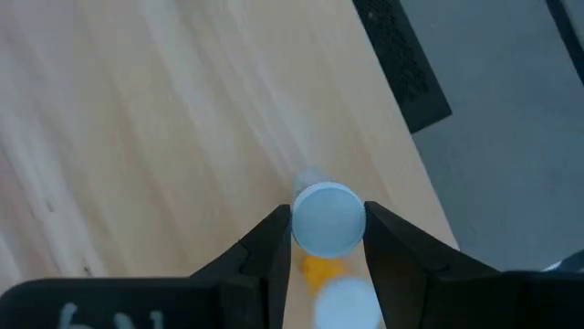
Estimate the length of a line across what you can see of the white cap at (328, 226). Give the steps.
Physical span ~ 2.6 cm
Endpoints: (328, 182), (328, 257)
Apparent span = 257 - 182 = 75 px
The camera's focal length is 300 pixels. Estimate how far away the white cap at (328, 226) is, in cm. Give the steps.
Distance from the camera = focal length * physical span / apparent span = 300 * 2.6 / 75 = 10.4 cm
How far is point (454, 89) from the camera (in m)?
1.133
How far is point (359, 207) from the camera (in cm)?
10.0
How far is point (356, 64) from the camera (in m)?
0.182
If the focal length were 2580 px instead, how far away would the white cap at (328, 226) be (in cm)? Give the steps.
Distance from the camera = focal length * physical span / apparent span = 2580 * 2.6 / 75 = 89.4 cm
